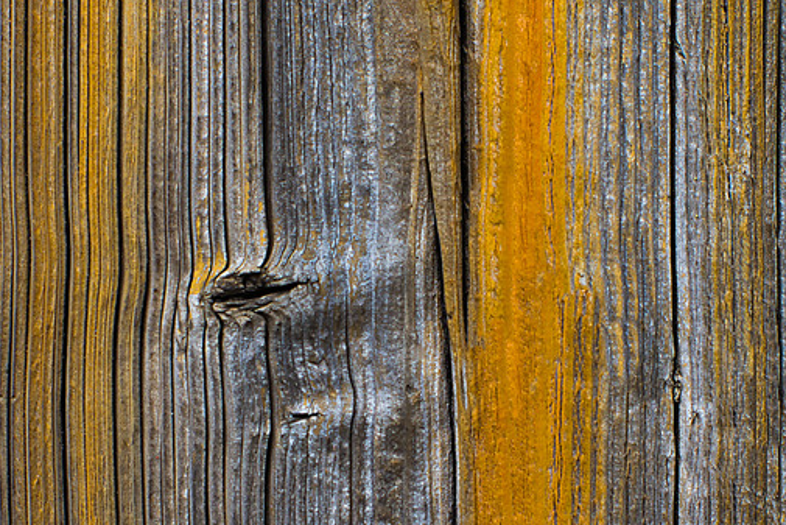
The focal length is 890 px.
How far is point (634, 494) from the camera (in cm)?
20.0
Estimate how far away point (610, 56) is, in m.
0.196
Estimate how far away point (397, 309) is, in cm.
19.5
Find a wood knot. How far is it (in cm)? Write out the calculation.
Pixel: (248, 292)
Endpoints: (210, 299), (302, 282)
Span in the image = √((302 − 210)² + (299 − 282)²) = 94 px
Actual span ≈ 2.0 cm
Distance = focal length × actual span ÷ span in the image = 890 × 2.0 ÷ 94 = 18.9 cm
